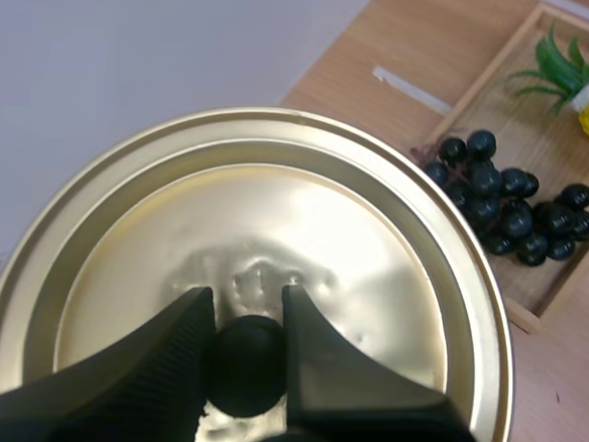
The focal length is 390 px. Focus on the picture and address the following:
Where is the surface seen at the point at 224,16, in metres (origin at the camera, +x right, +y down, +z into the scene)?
(-0.061, -0.178, 0.338)

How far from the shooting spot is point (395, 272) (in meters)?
0.152

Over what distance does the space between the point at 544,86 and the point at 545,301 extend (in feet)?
0.637

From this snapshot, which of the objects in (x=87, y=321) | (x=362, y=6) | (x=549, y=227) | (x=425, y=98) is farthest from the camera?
(x=362, y=6)

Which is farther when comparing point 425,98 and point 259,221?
point 425,98

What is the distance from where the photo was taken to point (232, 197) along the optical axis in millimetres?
156

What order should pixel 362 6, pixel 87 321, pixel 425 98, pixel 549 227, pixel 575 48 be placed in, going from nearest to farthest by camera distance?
1. pixel 87 321
2. pixel 549 227
3. pixel 575 48
4. pixel 425 98
5. pixel 362 6

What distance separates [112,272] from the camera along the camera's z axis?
0.496 ft

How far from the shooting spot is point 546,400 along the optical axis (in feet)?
0.971

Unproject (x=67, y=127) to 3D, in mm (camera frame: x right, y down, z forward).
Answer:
(-193, -79, 330)

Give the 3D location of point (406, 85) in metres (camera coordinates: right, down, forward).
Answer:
(0.112, -0.136, 0.389)

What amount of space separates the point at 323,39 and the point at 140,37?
0.178 metres

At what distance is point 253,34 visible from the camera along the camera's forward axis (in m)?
0.348

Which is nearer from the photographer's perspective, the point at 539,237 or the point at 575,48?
the point at 539,237

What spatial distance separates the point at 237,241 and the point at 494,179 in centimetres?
20.9

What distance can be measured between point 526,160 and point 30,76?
440mm

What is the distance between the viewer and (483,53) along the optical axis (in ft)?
1.264

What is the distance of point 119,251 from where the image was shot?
0.500 feet

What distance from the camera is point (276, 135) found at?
15.0cm

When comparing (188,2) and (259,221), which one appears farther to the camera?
(188,2)

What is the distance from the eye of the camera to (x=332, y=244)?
0.504 feet

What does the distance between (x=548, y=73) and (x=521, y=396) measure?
25.6 centimetres

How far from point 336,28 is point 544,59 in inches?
7.82
